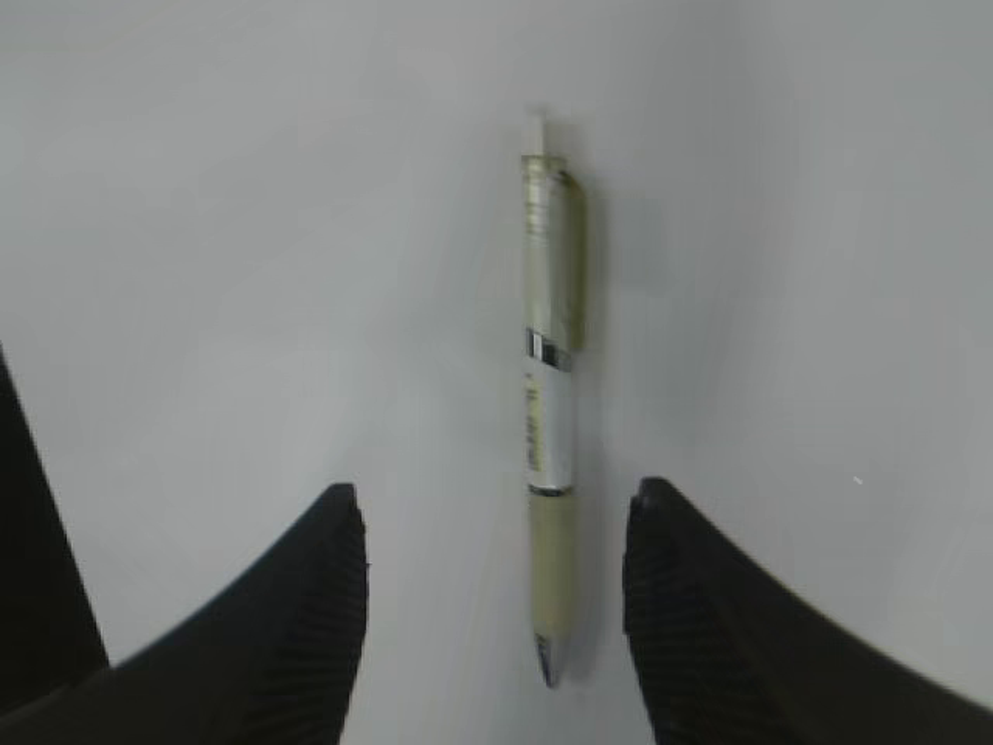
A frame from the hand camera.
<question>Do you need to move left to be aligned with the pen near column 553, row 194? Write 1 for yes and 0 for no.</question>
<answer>0</answer>
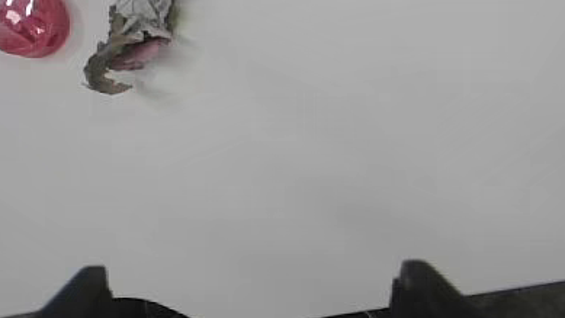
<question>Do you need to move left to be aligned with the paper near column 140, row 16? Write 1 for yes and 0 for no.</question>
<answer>1</answer>
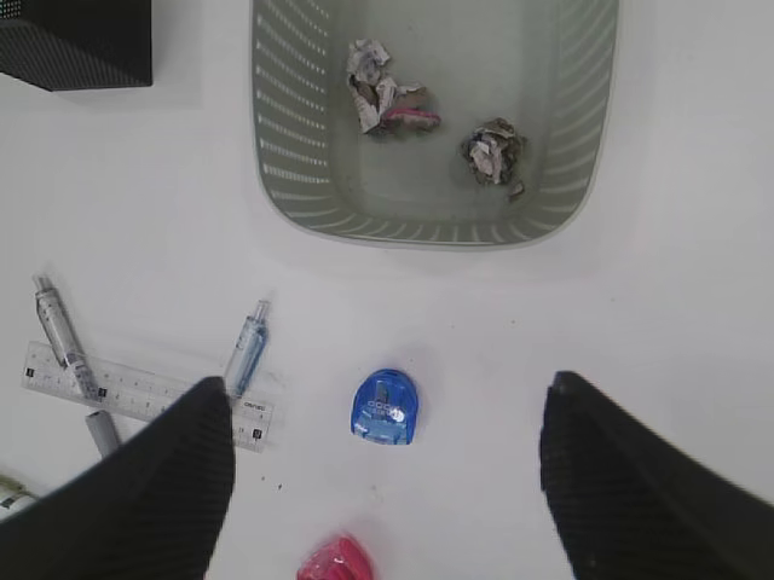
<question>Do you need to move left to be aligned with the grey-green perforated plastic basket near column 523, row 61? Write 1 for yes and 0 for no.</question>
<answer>0</answer>
